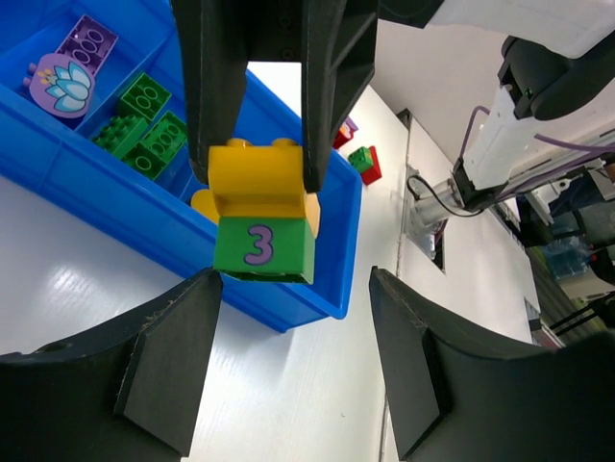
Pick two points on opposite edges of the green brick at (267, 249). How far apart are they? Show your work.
Physical size ≈ 3.6 cm
Edge pixels: (215, 247), (314, 251)
Size in the image = √((314 - 215)² + (251 - 247)²) = 99 px
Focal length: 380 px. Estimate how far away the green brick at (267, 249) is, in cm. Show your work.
Depth = focal length × physical size / size in the image = 380 × 3.6 / 99 = 13.8 cm
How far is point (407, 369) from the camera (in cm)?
9.7
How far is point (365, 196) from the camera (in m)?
0.62
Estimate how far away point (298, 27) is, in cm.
16.3
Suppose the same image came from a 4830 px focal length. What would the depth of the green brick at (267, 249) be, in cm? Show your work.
Depth = focal length × physical size / size in the image = 4830 × 3.6 / 99 = 175.6 cm
